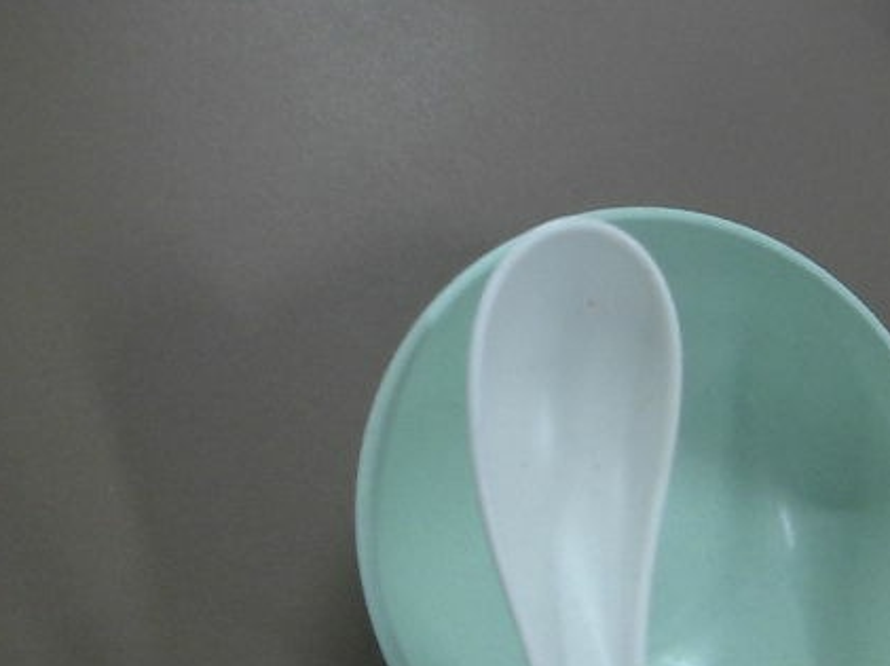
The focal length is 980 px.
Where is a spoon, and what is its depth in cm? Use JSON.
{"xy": [578, 366], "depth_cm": 16.9}
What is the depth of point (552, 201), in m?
0.28
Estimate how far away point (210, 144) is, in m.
0.26
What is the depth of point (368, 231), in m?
0.27
